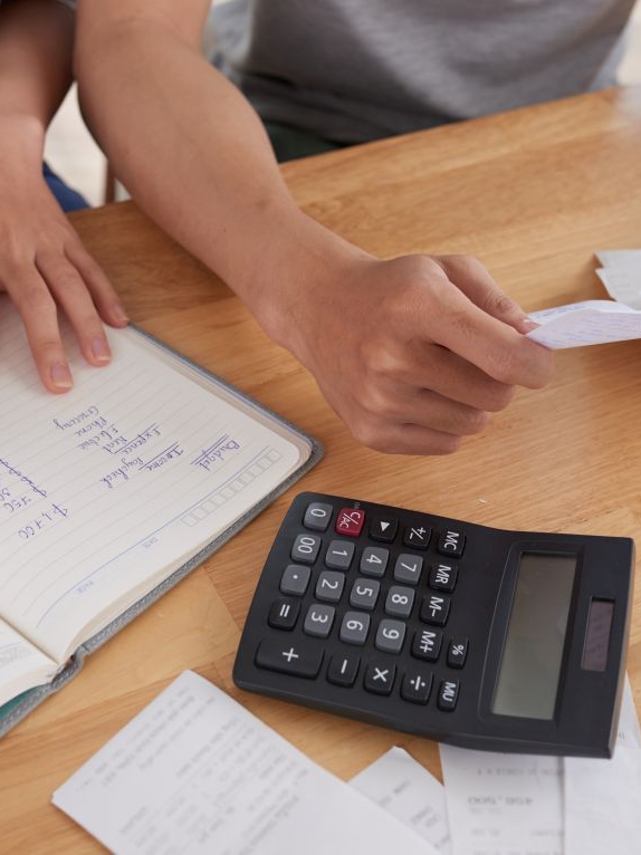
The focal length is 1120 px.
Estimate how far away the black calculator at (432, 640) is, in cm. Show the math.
Edge pixels: (251, 600), (626, 655)
True span ≈ 17.9 cm
Apparent span = √((626 − 251)² + (655 − 600)²) = 379 px
Distance from the camera = focal length × true span ÷ apparent span = 1120 × 17.9 ÷ 379 = 52.9 cm
